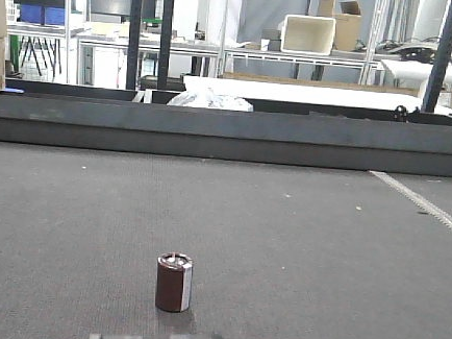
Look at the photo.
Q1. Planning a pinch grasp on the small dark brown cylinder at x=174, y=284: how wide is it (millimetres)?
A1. 28

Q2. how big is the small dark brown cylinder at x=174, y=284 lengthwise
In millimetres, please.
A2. 49

